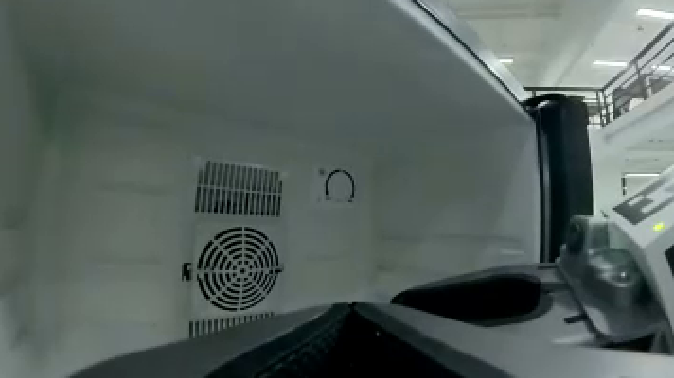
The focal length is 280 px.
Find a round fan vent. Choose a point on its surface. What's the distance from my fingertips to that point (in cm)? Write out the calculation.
Where the fingertips would meet: pixel (369, 295), depth ≈ 11.0 cm
Round fan vent: pixel (237, 263), depth ≈ 24.8 cm
Forward = object depth − fingertip depth = 24.8 − 11.0 = 13.8 cm
Right of the fingertips ≈ -11.2 cm
Down from the fingertips ≈ 3.9 cm
Total distance = √(forward² + right² + down²) = √(13.8² + (-11.2)² + 3.9²) = 18.2 cm
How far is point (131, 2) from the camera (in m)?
0.099
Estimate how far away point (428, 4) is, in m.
0.128
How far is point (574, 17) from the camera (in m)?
5.185
